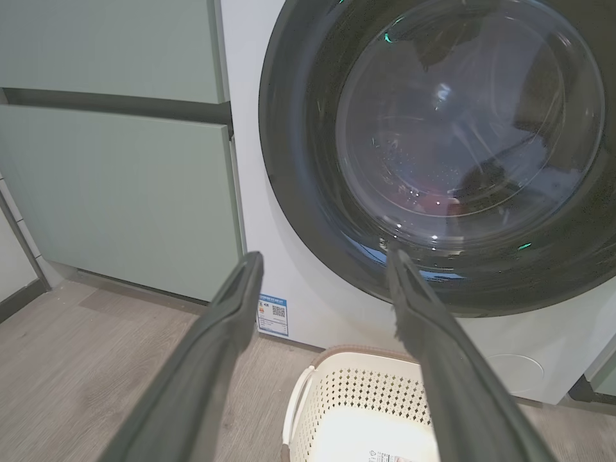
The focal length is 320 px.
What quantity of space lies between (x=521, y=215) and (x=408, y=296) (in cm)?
39.9

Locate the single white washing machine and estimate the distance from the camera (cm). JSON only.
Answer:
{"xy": [309, 308], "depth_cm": 60.8}

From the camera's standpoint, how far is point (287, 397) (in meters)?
0.613

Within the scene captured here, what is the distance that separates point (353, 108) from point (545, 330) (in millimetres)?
444

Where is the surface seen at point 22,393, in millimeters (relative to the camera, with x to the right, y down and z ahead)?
(-575, 327, 658)

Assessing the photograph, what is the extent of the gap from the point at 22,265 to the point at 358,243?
89.3cm

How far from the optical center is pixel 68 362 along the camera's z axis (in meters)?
0.716

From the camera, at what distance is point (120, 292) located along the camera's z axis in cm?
89.8

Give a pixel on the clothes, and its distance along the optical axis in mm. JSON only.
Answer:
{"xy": [434, 203], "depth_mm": 434}

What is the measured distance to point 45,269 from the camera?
886mm

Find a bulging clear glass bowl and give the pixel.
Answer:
(470,122)

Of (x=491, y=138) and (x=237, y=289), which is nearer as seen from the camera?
(x=237, y=289)

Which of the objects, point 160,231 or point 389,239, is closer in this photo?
point 389,239

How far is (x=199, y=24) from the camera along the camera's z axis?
0.387 m

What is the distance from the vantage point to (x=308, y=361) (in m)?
0.677

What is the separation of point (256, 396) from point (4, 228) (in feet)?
2.362

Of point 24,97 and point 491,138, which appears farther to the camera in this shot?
point 24,97

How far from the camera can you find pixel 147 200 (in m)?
0.597

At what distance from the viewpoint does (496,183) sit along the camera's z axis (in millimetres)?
386

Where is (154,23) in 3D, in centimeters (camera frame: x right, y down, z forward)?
(-19.8, -26.9, 40.7)
